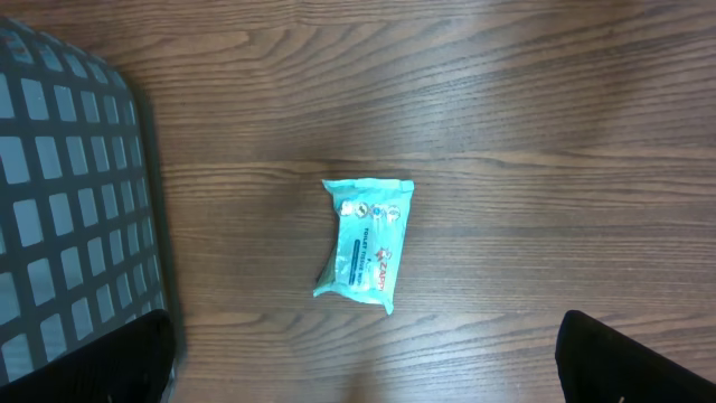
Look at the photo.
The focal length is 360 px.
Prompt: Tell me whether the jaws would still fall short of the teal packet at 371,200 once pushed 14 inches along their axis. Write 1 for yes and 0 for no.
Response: 0

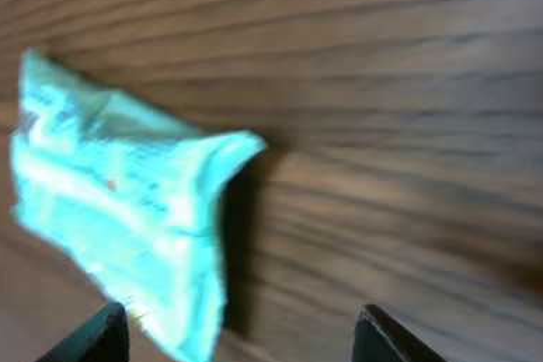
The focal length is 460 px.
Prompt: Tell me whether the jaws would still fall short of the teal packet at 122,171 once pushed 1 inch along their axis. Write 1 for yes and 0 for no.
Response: 1

